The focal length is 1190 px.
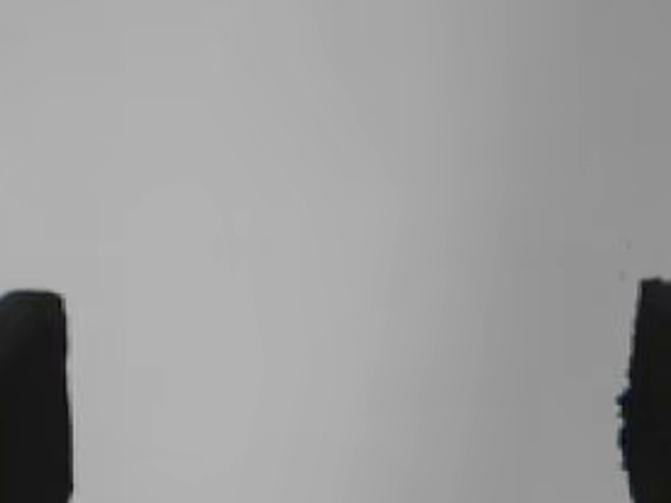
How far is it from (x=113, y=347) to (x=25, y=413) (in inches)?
9.93

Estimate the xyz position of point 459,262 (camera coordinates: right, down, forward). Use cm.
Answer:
(3.6, 0.3, 34.5)

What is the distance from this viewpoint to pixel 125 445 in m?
0.363

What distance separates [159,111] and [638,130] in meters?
0.135

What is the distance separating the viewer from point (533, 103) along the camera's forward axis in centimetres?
33.3

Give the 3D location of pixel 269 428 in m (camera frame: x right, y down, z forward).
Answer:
(-0.019, 0.051, 0.360)

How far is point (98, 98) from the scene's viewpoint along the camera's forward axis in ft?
1.113

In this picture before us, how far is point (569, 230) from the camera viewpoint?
34.1 centimetres

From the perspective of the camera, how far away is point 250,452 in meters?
0.362

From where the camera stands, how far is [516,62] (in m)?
0.330

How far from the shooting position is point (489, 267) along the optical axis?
34.5 centimetres

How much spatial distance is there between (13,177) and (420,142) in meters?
0.117

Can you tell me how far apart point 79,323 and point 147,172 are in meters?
0.049

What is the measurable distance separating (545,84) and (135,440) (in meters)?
0.159

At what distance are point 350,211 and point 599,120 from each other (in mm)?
75

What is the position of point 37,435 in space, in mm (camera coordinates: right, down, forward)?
(-27, 16, 111)

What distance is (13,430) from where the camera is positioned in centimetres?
10.5

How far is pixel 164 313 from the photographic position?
0.353 m
